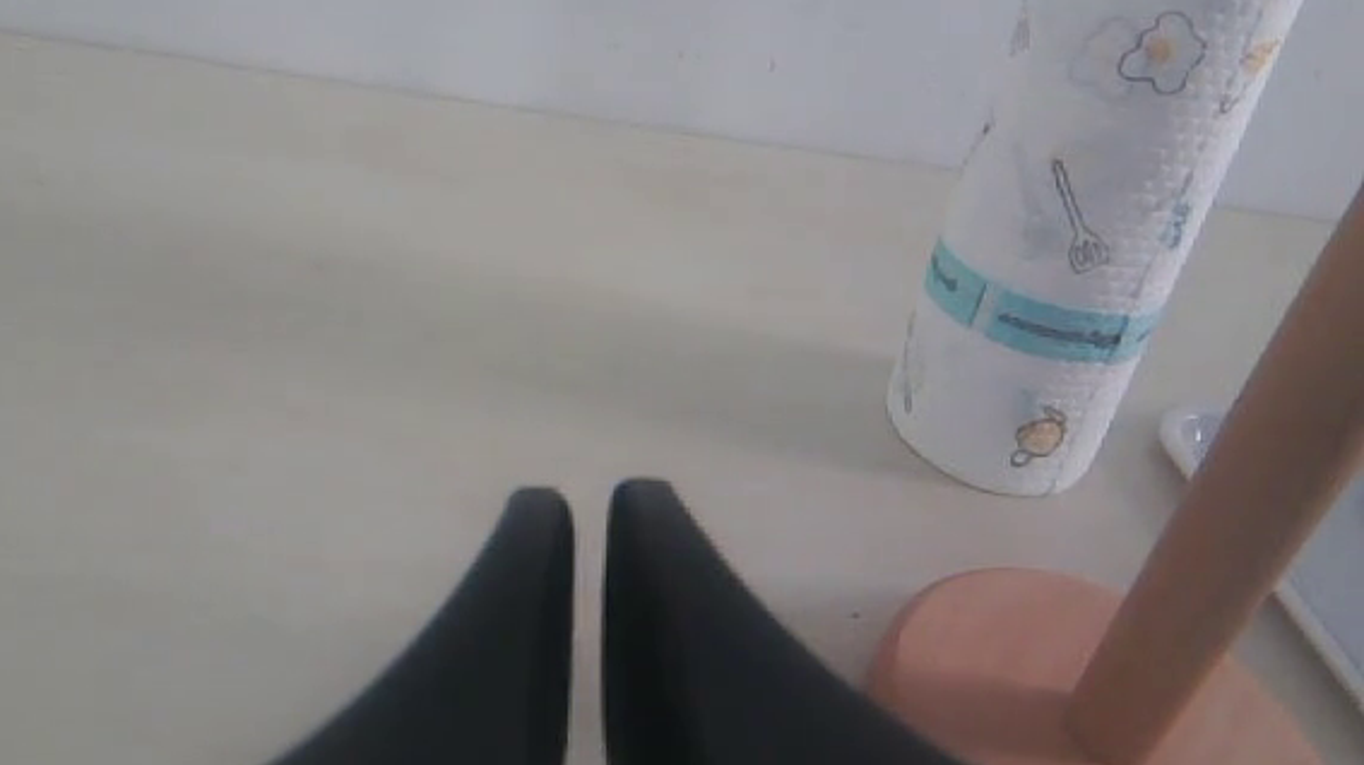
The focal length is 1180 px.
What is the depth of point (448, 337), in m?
0.476
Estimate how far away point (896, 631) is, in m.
0.361
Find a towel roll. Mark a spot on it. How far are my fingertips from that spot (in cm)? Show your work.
Where the fingertips would meet: pixel (606, 622), depth ≈ 12.0 cm
Towel roll: pixel (1102, 167), depth ≈ 38.1 cm
Forward = object depth − fingertip depth = 38.1 − 12.0 = 26.1 cm
Right of the fingertips ≈ 16.2 cm
Down from the fingertips ≈ -7.6 cm
Straight-line distance = √(forward² + right² + down²) = √(26.1² + 16.2² + (-7.6)²) = 31.6 cm
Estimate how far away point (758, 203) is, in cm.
62.3
